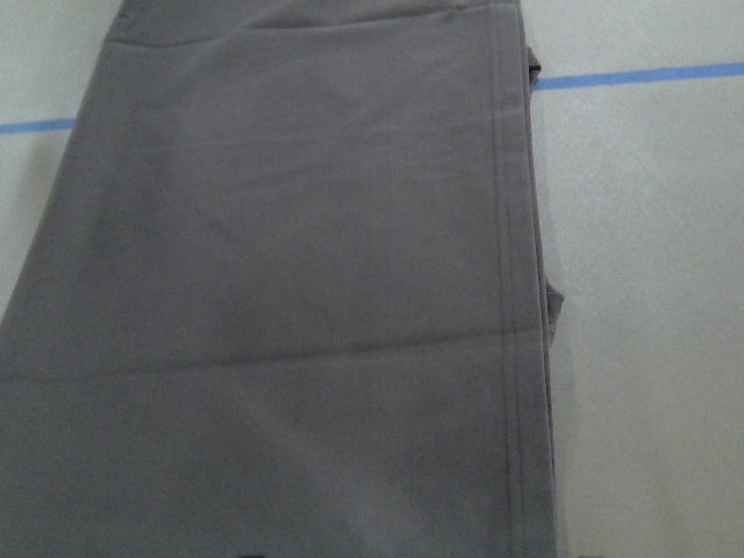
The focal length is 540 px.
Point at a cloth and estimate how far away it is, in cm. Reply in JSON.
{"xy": [277, 322], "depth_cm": 32.3}
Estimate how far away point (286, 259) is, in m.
0.34
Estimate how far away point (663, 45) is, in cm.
36.3
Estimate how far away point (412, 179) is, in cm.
35.0
